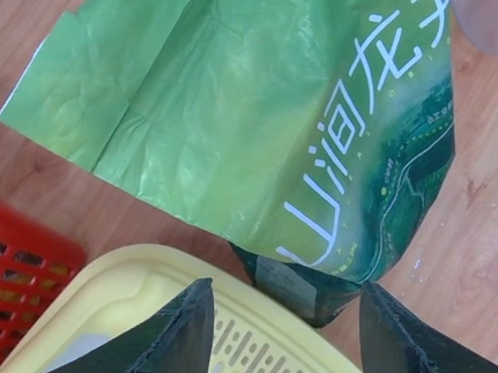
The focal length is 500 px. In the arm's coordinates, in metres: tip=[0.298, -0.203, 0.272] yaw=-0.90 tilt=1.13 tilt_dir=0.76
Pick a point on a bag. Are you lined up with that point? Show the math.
Bag: pixel (238, 84)
Spot straight below the gripper: (341, 328)
Error right in the picture ≈ -0.028 m
Error up in the picture ≈ 0.092 m
Picture right, in the arm's axes = (cos(yaw), sin(yaw)) = (cos(-0.90), sin(-0.90)) = (0.622, -0.783)
Picture up, in the arm's axes = (-sin(yaw), cos(yaw)) = (0.783, 0.622)
Move = error right × picture right + error up × picture up = -0.028 × (0.622, -0.783) + 0.092 × (0.783, 0.622) = (0.055, 0.079) m
Goal = tip + move = (0.298, -0.203) + (0.055, 0.079) = (0.353, -0.124) m
Length of the move = √(0.055² + 0.079²) = 0.096 m
Lined up (within 0.02 m)? 0.096 ≥ 0.02, so no
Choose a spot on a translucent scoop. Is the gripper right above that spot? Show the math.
Translucent scoop: pixel (490, 0)
Spot straight below the gripper: (341, 328)
Error right in the picture ≈ 0.135 m
Error up in the picture ≈ 0.283 m
Picture right, in the arm's axes = (cos(yaw), sin(yaw)) = (cos(-0.90), sin(-0.90)) = (0.622, -0.783)
Picture up, in the arm's axes = (-sin(yaw), cos(yaw)) = (0.783, 0.622)
Move = error right × picture right + error up × picture up = 0.135 × (0.622, -0.783) + 0.283 × (0.783, 0.622) = (0.306, 0.070) m
Goal = tip + move = (0.298, -0.203) + (0.306, 0.070) = (0.604, -0.133) m
Length of the move = √(0.306² + 0.070²) = 0.314 m
Lined up (within 0.02 m)? 0.314 ≥ 0.02, so no
